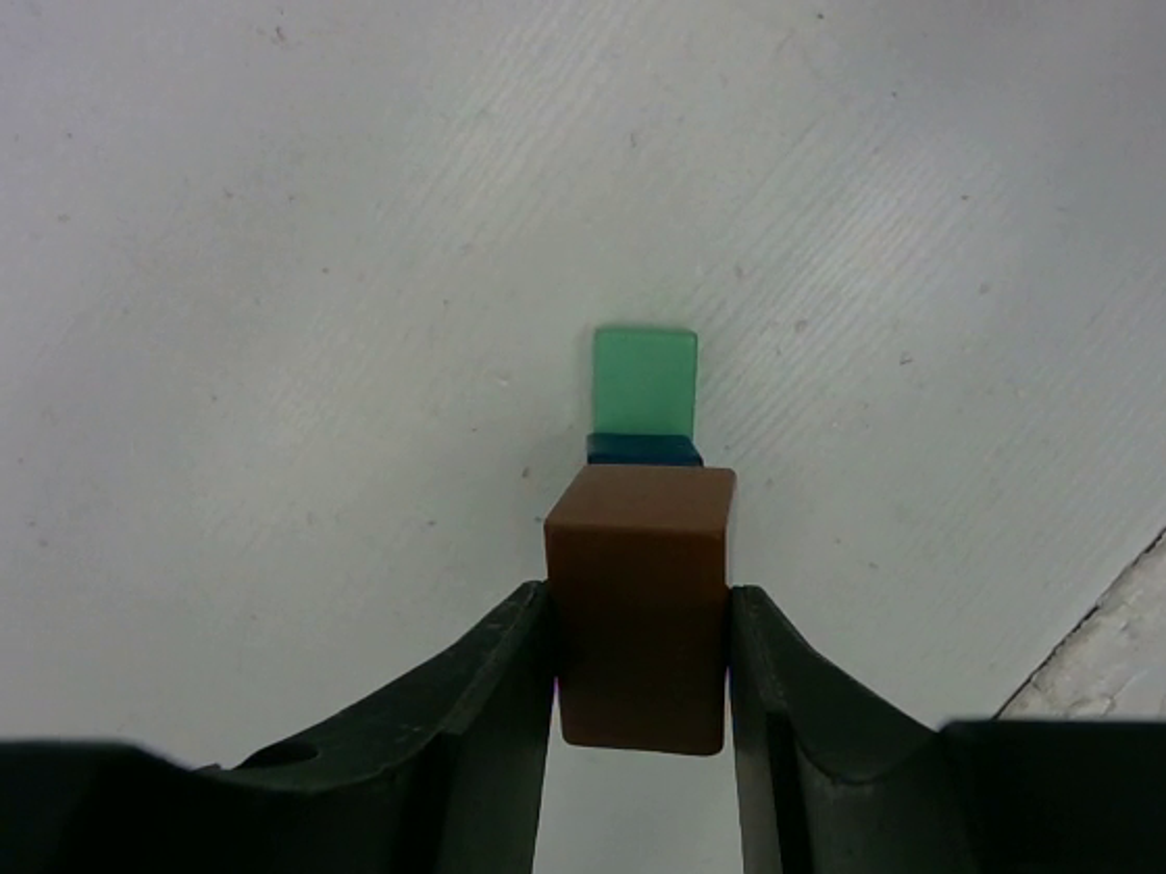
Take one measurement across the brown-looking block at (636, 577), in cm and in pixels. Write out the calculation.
Real size ≈ 5.4 cm
Edge pixels: (630, 747), (641, 467)
Size in the image = sqrt((641 - 630)^2 + (747 - 467)^2) = 280 px
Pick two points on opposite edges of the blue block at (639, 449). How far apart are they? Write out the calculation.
Real size ≈ 3.1 cm
Edge pixels: (587, 448), (696, 451)
Size in the image = sqrt((696 - 587)^2 + (451 - 448)^2) = 109 px
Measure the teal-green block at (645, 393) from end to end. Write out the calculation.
Real size ≈ 3.1 cm
Edge pixels: (645, 327), (645, 433)
Size in the image = 433 - 327 = 106 px
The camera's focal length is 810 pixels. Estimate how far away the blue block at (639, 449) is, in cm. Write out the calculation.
Depth = focal length * real size / size in the image = 810 * 3.1 / 109 = 23.0 cm
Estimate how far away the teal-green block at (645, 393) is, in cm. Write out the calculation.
Depth = focal length * real size / size in the image = 810 * 3.1 / 106 = 23.7 cm
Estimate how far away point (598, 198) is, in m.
0.232
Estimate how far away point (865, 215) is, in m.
0.243
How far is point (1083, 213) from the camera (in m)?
0.251
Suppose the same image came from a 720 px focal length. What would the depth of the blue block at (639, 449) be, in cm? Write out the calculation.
Depth = focal length * real size / size in the image = 720 * 3.1 / 109 = 20.5 cm
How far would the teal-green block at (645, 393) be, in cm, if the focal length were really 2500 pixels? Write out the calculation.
Depth = focal length * real size / size in the image = 2500 * 3.1 / 106 = 73.1 cm
